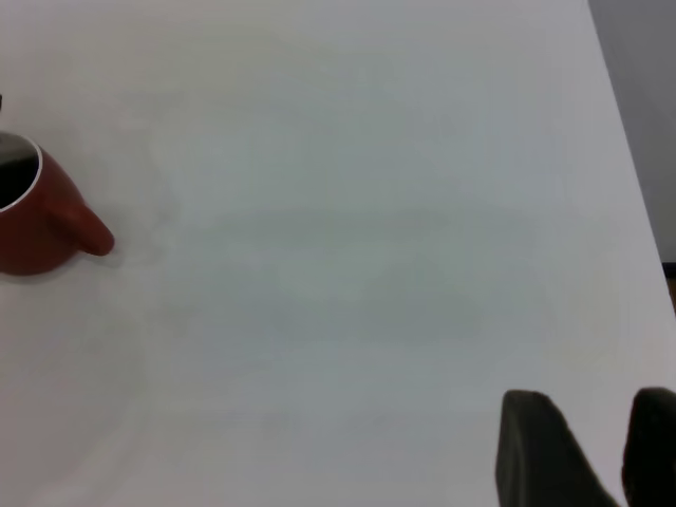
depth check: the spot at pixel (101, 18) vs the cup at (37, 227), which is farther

The spot at pixel (101, 18).

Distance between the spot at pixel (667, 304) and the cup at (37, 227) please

About 48.5 centimetres.

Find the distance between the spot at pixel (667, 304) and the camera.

About 51.4 centimetres.

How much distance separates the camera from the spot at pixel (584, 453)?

About 45.7 centimetres.

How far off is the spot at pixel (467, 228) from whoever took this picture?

About 54.5 centimetres.

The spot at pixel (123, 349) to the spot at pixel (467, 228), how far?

About 29.4 centimetres.

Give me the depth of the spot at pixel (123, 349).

About 49.2 centimetres.

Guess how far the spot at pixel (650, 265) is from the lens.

About 53.0 centimetres.

